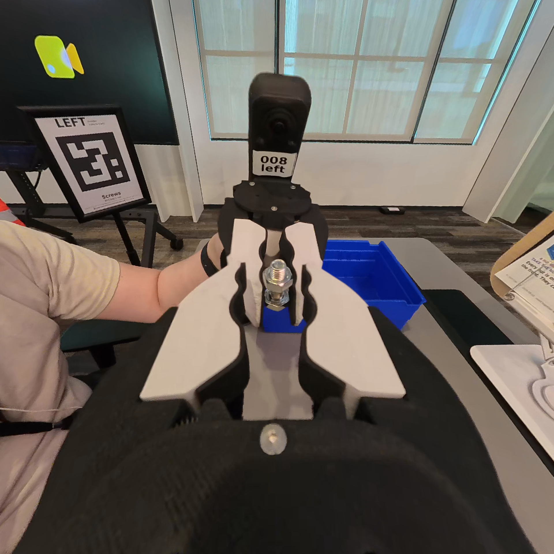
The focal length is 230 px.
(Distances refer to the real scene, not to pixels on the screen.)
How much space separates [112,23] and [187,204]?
5.815ft

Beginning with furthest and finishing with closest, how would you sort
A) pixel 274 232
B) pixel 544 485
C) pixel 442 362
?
pixel 442 362
pixel 544 485
pixel 274 232

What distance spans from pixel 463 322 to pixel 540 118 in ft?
10.275

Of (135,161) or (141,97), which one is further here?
(141,97)

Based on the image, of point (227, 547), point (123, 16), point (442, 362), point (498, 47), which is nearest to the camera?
point (227, 547)

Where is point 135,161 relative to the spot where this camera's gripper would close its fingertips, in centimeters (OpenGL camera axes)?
(-49.0, 39.7, -66.2)

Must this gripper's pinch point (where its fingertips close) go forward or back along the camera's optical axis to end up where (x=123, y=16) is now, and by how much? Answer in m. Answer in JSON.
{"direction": "forward", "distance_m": 0.811}

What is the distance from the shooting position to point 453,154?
268.6cm

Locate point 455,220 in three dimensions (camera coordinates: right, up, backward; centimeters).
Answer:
(217.6, 69.0, -282.9)

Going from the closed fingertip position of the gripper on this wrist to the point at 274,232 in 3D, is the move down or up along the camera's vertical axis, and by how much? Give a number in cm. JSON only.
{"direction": "up", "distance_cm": 3.6}

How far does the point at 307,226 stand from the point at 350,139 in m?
2.988

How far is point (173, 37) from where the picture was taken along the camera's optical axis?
200.8 centimetres

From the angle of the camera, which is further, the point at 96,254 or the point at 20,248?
the point at 96,254

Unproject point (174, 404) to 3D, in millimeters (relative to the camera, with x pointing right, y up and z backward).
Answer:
(-27, -33, -61)

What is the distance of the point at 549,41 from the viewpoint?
6.915 ft

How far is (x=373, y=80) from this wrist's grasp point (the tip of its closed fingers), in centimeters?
311.0

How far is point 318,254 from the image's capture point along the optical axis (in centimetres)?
18.2

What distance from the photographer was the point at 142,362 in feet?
0.234

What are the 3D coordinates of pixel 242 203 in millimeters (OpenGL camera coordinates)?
(-30, 64, -202)

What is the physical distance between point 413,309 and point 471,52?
3.297 m

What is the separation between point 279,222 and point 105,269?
1.072 ft

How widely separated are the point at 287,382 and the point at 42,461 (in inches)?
13.62

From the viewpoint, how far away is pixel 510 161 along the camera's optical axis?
8.053 feet

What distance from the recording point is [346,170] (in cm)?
275.3

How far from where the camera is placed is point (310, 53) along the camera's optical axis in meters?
2.207

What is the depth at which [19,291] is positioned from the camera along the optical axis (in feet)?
0.988
